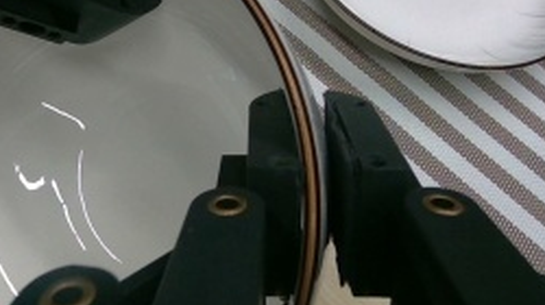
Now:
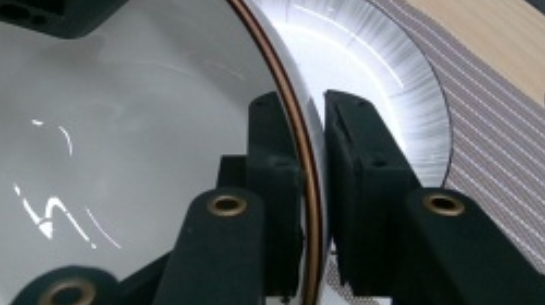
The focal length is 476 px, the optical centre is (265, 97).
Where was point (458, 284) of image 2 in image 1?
on the gripper
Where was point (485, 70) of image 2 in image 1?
out of view
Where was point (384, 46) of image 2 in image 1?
out of view
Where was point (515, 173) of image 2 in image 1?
out of view
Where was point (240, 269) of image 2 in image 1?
on the gripper
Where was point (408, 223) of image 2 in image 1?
on the gripper
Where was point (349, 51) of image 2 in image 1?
out of view
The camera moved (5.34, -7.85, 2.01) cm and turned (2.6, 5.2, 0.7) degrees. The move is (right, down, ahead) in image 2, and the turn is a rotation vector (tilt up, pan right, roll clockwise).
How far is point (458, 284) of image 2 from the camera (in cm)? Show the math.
Same point in image 1: it moves with the camera, so can't triangulate
Estimated depth ≈ 5.2 cm
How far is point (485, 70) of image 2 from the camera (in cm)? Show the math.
Same point in image 1: out of view, so can't triangulate
Estimated depth ≈ 36.1 cm
